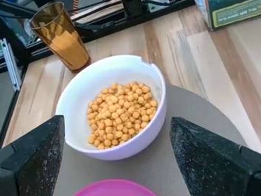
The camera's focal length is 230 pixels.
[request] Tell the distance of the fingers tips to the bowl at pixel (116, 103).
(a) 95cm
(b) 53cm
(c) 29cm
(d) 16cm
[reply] c
